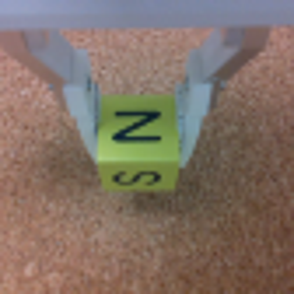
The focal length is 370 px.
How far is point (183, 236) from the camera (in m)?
0.20
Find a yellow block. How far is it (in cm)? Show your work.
Pixel: (138, 134)
Edge pixels: (99, 143), (176, 143)
Apparent size = 176 - 99 = 77 px
Physical size ≈ 3.4 cm
Distance = focal length * physical size / apparent size = 370 * 3.4 / 77 = 16.3 cm
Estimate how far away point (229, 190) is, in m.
0.22
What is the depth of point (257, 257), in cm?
19.9
